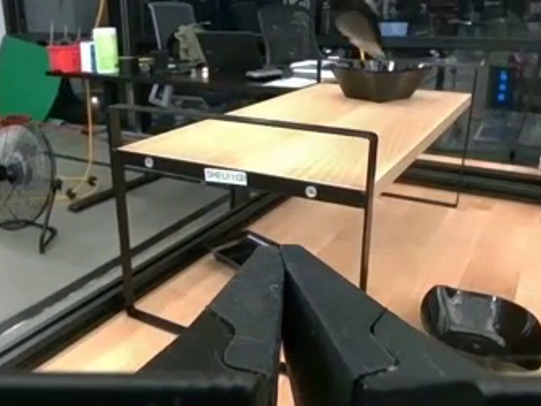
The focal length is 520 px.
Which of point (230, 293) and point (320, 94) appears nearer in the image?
point (230, 293)

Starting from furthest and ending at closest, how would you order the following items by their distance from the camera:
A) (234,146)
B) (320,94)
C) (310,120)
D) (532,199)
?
(532,199) > (320,94) > (310,120) > (234,146)

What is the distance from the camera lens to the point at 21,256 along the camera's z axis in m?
2.530

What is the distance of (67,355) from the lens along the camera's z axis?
389 mm

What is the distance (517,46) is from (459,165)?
3.103 m

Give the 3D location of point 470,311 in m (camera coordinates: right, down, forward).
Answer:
(0.148, 0.080, 0.404)

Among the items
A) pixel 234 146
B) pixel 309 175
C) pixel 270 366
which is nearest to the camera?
pixel 270 366

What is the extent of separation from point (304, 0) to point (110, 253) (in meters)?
2.216

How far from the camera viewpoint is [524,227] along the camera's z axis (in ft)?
2.108

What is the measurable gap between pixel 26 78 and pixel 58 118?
497 millimetres

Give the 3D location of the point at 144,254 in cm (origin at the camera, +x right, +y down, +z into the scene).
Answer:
(-12.7, 5.1, 51.9)

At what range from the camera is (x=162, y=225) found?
289.2cm

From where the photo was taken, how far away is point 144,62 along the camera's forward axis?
2.747m

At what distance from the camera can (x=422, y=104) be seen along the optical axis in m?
0.577

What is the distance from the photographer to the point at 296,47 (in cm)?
336.6

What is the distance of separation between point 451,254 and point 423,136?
0.595 ft

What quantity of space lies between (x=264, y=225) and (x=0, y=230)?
262.6 cm

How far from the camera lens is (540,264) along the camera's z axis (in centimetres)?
55.2

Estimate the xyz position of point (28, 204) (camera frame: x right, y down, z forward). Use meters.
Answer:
(-1.291, 0.008, 2.692)

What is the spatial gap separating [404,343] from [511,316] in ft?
1.261

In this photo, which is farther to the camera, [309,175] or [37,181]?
[37,181]

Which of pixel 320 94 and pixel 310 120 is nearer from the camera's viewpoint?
pixel 310 120

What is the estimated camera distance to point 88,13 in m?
4.017
